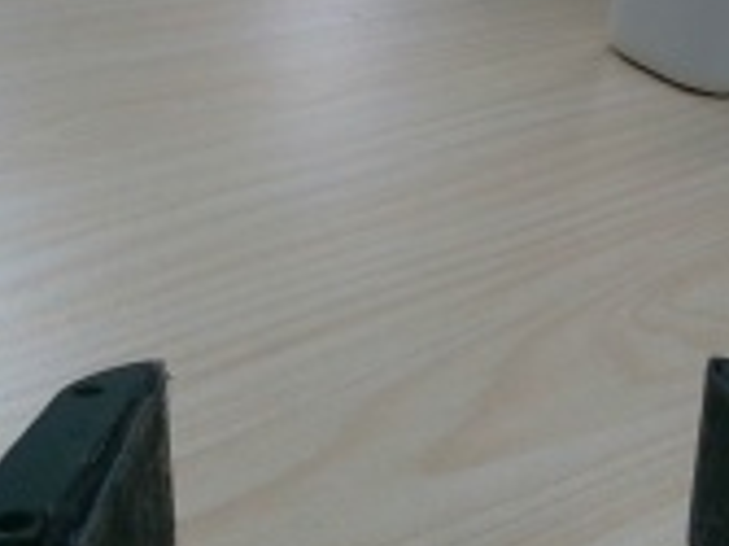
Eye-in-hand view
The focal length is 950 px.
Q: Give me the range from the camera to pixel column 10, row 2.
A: 42 centimetres.
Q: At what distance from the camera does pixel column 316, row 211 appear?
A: 28 centimetres.
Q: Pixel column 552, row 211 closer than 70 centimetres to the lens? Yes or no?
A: Yes.
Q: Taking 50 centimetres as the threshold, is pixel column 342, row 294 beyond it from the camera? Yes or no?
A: No.
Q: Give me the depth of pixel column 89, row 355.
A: 22 centimetres.
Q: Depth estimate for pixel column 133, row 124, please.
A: 32 centimetres.
